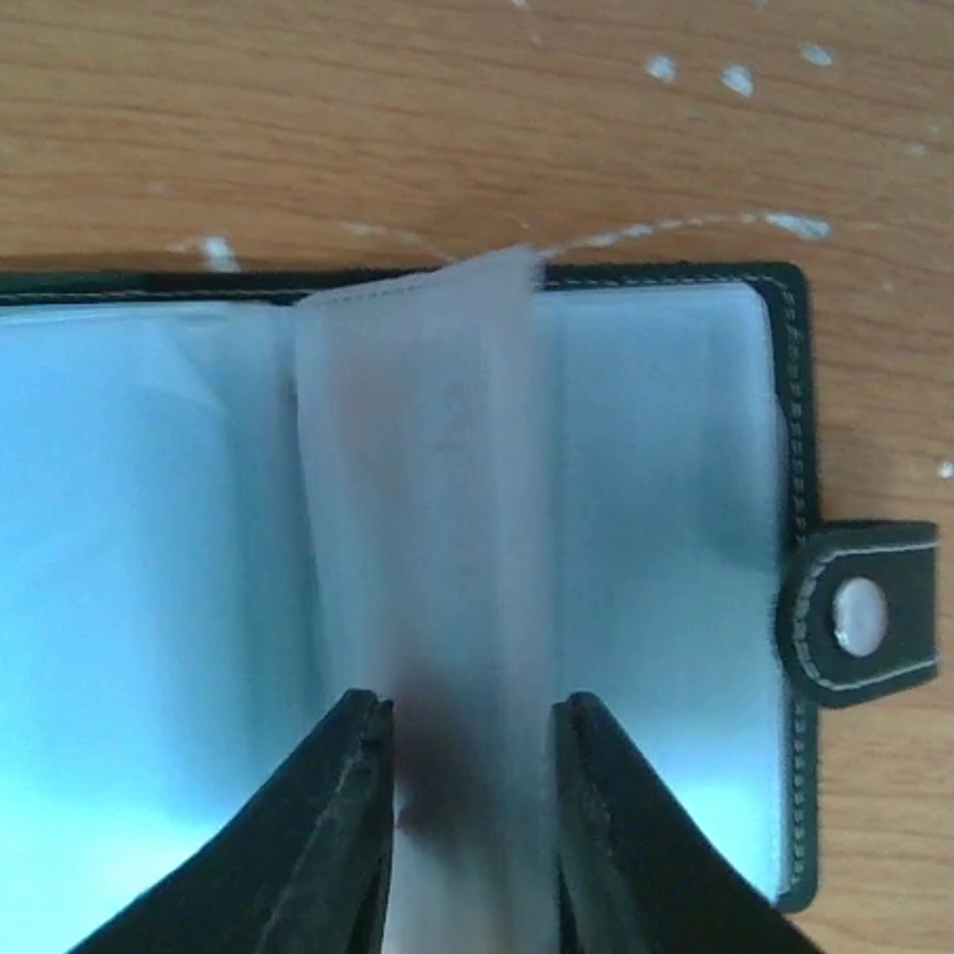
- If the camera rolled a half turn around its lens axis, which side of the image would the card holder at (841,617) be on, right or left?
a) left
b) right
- a
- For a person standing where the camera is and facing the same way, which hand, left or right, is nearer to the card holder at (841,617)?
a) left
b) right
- b
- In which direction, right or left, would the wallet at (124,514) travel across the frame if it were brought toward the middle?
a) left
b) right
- b
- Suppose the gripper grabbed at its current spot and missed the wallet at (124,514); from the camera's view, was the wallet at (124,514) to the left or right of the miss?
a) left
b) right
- a
